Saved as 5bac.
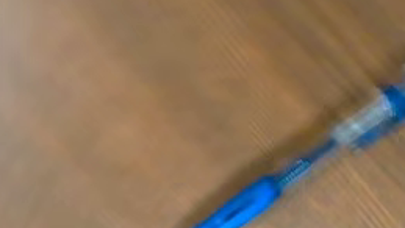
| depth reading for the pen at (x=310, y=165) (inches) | 8.2 |
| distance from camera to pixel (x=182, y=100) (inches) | 8.4 |
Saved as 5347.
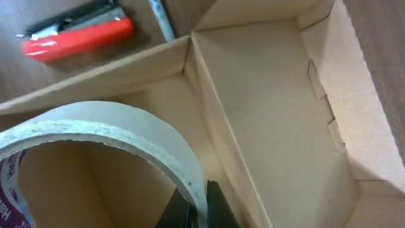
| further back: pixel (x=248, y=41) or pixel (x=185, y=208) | pixel (x=248, y=41) |
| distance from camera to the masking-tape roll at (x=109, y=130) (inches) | 2.8 |
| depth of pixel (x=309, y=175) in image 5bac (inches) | 8.3 |
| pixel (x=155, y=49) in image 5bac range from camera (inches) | 8.4 |
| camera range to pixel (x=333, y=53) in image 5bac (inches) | 8.0 |
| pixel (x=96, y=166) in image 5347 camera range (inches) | 8.6 |
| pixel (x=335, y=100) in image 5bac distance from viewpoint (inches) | 8.1 |
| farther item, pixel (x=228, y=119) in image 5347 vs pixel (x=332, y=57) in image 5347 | pixel (x=332, y=57) in image 5347 |
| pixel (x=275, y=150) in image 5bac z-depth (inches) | 8.3 |
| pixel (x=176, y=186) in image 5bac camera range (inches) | 8.6 |
